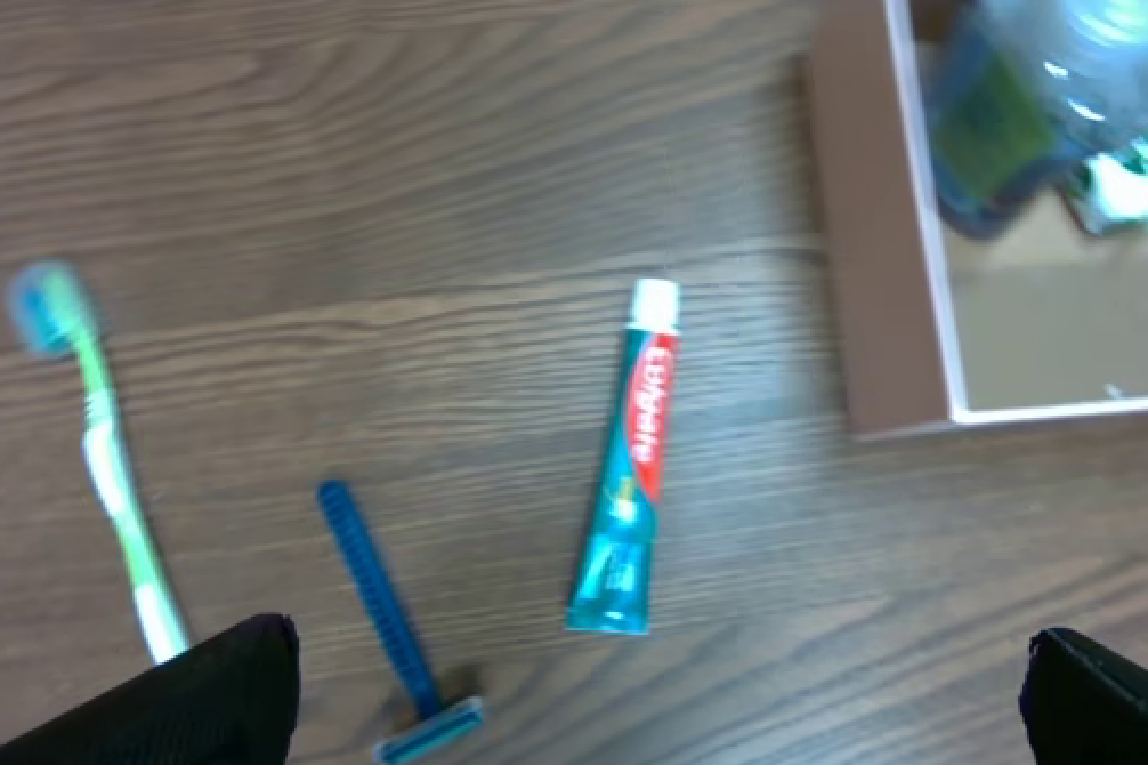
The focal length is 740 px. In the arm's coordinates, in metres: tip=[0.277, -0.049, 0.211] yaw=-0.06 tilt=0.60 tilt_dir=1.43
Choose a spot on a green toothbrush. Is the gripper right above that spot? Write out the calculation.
Green toothbrush: pixel (53, 316)
Spot straight below the gripper: (635, 545)
Offset right in the image ≈ -0.240 m
Offset up in the image ≈ 0.090 m
Image right, in the arm's axes = (cos(yaw), sin(yaw)) = (cos(-0.06), sin(-0.06)) = (0.998, -0.060)
Image up, in the arm's axes = (-sin(yaw), cos(yaw)) = (0.060, 0.998)
Move = offset right × image right + offset up × image up = -0.240 × (0.998, -0.060) + 0.090 × (0.060, 0.998) = (-0.234, 0.104) m
Goal = tip + move = (0.277, -0.049) + (-0.234, 0.104) = (0.043, 0.055) m
Distance to move = √((-0.234)² + 0.104²) = 0.256 m
Lined up (within 0.02 m)? 0.256 ≥ 0.02, so no
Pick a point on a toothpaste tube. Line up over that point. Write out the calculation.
Toothpaste tube: pixel (610, 594)
Spot straight below the gripper: (635, 545)
Offset right in the image ≈ -0.010 m
Offset up in the image ≈ -0.020 m
Image right, in the arm's axes = (cos(yaw), sin(yaw)) = (cos(-0.06), sin(-0.06)) = (0.998, -0.060)
Image up, in the arm's axes = (-sin(yaw), cos(yaw)) = (0.060, 0.998)
Move = offset right × image right + offset up × image up = -0.010 × (0.998, -0.060) + (-0.020) × (0.060, 0.998) = (-0.011, -0.019) m
Goal = tip + move = (0.277, -0.049) + (-0.011, -0.019) = (0.266, -0.068) m
Distance to move = √((-0.011)² + (-0.019)²) = 0.022 m
Lined up already (within 0.02 m)? 0.022 ≥ 0.02, so no
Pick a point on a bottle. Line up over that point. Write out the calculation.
Bottle: pixel (1053, 81)
Spot straight below the gripper: (635, 545)
Offset right in the image ≈ 0.131 m
Offset up in the image ≈ 0.153 m
Image right, in the arm's axes = (cos(yaw), sin(yaw)) = (cos(-0.06), sin(-0.06)) = (0.998, -0.060)
Image up, in the arm's axes = (-sin(yaw), cos(yaw)) = (0.060, 0.998)
Move = offset right × image right + offset up × image up = 0.131 × (0.998, -0.060) + 0.153 × (0.060, 0.998) = (0.140, 0.145) m
Goal = tip + move = (0.277, -0.049) + (0.140, 0.145) = (0.417, 0.096) m
Distance to move = √(0.140² + 0.145²) = 0.202 m
Lined up already (within 0.02 m)? 0.202 ≥ 0.02, so no
